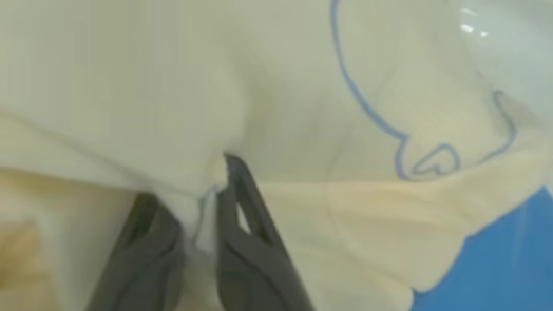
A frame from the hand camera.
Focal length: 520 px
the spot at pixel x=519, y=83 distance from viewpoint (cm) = 15
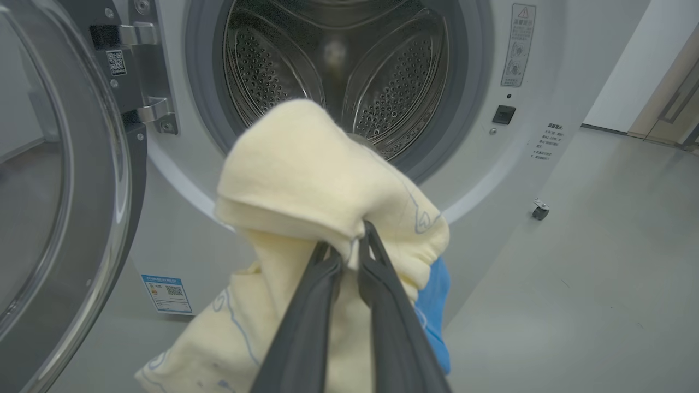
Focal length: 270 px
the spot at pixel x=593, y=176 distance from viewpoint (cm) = 146
